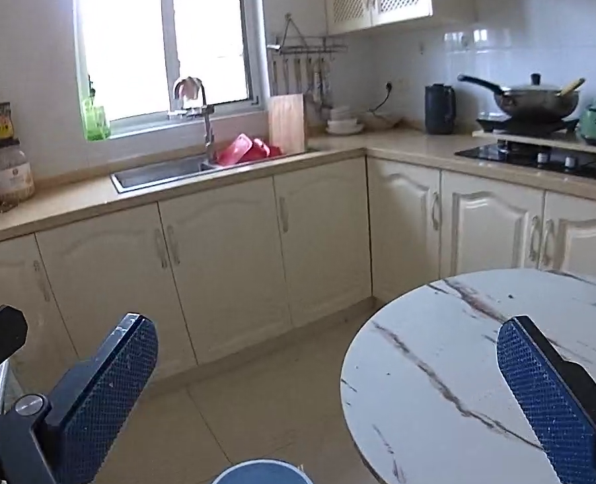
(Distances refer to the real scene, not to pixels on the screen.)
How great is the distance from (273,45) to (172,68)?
51.4 centimetres

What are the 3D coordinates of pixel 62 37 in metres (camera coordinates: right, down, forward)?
(-1.021, -0.831, 1.360)

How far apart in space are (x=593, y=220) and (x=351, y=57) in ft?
5.344

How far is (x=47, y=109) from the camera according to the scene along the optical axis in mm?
1414

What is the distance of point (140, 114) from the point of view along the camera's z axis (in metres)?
1.731

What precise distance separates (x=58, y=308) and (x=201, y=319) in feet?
1.678

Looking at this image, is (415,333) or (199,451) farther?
(199,451)

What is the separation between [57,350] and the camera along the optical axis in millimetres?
1167

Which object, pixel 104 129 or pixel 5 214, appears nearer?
pixel 5 214

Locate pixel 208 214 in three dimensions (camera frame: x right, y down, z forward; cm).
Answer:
(-29.7, -8.7, 132.9)

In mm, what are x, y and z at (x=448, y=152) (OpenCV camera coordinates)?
(532, -313, 1350)

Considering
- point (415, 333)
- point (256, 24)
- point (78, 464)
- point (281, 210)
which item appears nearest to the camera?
point (78, 464)

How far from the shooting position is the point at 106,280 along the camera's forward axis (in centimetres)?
120.6

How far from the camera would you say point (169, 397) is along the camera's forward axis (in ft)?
4.685

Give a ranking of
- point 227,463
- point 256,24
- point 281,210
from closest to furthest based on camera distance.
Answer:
1. point 227,463
2. point 281,210
3. point 256,24

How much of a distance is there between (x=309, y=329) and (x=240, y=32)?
148.8 cm

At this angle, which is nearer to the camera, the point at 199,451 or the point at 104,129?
the point at 199,451

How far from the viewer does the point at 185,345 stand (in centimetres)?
142.3

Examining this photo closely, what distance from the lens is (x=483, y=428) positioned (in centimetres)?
38.4

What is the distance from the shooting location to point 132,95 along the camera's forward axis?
1.687 metres

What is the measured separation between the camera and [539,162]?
107.2 centimetres

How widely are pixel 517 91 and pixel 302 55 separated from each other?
3.901 feet

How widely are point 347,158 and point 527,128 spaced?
0.703 m
